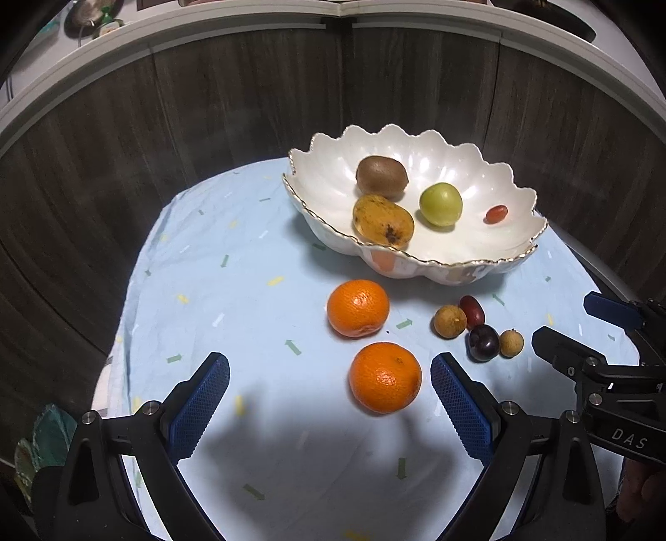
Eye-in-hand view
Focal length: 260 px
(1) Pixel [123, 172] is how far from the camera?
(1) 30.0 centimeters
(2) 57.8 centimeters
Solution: 1
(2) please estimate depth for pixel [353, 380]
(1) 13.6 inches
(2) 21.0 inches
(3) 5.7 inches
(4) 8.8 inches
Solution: 3
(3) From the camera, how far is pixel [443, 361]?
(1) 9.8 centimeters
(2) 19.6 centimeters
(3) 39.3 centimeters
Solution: 1
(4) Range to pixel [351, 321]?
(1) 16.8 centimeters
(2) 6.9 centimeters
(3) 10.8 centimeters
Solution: 1
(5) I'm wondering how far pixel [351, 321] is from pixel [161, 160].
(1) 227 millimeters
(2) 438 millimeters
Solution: 2
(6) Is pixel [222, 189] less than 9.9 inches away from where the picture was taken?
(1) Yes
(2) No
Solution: 2
